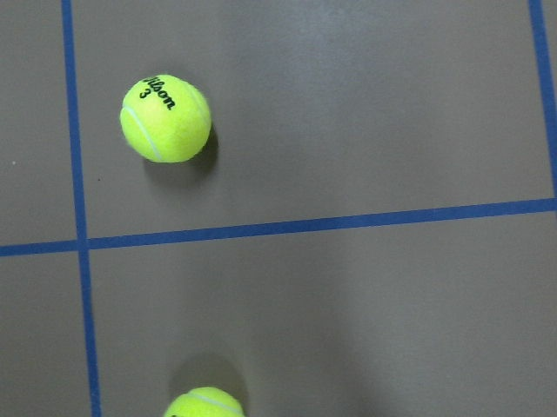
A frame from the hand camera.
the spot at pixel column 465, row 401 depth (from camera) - 0.299 metres
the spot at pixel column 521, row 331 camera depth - 0.293 metres
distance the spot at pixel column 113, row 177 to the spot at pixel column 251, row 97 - 0.130 metres
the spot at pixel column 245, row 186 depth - 0.314 metres
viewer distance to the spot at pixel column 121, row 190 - 0.326 metres
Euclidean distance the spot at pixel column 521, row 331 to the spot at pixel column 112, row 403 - 0.324 metres
